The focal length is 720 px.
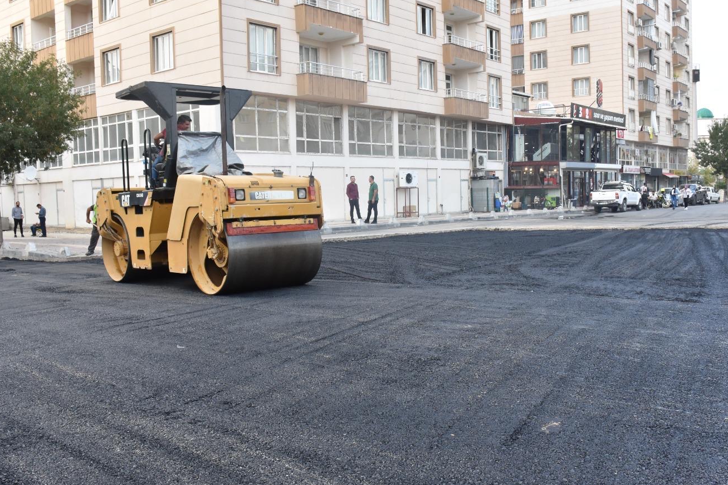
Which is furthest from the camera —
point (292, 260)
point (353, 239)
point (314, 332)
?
point (353, 239)

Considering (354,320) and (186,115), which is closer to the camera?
(354,320)

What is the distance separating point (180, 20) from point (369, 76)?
383 inches

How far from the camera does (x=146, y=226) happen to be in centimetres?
1066

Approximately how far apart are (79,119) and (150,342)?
19.1 metres

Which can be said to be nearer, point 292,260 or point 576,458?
point 576,458

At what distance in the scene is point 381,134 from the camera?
3767 centimetres

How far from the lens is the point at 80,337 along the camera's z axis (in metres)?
7.18

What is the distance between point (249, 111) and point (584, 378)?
2717 centimetres

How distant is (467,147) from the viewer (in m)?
44.3

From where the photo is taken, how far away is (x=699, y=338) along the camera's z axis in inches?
248

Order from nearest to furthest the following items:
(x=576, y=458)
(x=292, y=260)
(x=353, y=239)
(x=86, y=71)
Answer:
1. (x=576, y=458)
2. (x=292, y=260)
3. (x=353, y=239)
4. (x=86, y=71)

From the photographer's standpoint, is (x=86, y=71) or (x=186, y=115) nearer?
(x=186, y=115)

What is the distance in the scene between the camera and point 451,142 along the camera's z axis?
1695 inches

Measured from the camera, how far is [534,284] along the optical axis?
10379 millimetres

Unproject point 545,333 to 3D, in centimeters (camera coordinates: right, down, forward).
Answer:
(168, 85, 661)

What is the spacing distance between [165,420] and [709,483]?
120 inches

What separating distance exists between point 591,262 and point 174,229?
7638mm

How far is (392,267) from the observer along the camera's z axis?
1341 cm

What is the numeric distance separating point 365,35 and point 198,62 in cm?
947

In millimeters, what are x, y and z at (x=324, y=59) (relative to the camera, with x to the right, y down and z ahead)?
(-1922, -8932, 35047)

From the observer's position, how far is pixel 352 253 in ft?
54.0

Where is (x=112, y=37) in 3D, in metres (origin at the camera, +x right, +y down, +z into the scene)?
(-11.83, -9.66, 34.12)
